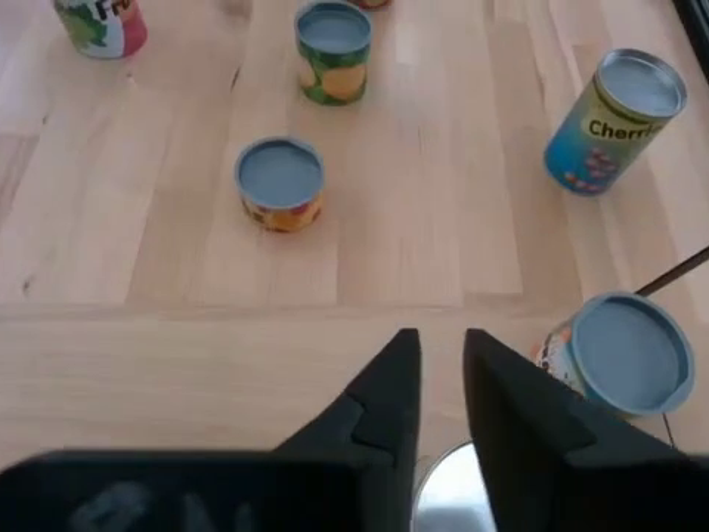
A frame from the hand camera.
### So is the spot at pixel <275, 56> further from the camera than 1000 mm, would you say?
no

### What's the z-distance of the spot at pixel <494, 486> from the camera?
79 mm

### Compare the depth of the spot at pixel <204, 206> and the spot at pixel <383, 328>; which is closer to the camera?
the spot at pixel <383, 328>

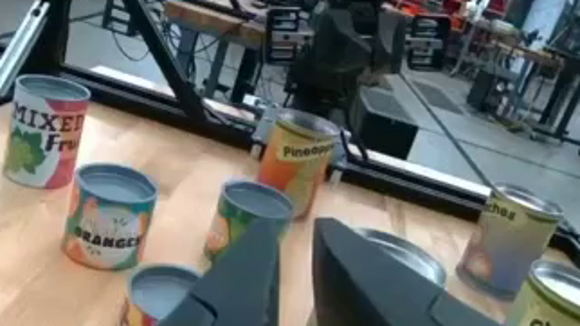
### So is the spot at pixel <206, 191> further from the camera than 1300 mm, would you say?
no

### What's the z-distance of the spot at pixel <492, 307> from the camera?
565 mm

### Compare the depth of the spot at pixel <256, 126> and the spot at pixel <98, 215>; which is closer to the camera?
the spot at pixel <98, 215>

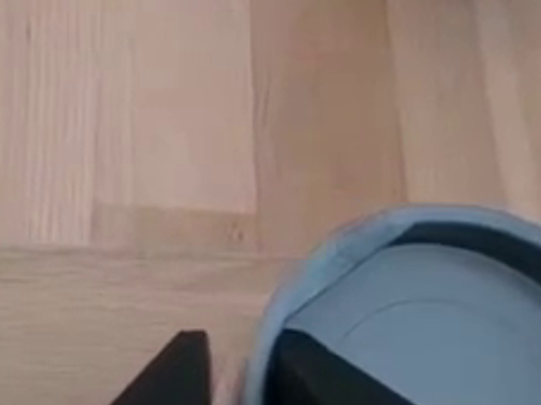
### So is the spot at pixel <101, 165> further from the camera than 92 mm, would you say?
yes

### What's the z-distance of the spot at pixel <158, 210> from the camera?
215 mm

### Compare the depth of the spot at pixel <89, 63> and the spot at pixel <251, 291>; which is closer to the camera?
the spot at pixel <251, 291>

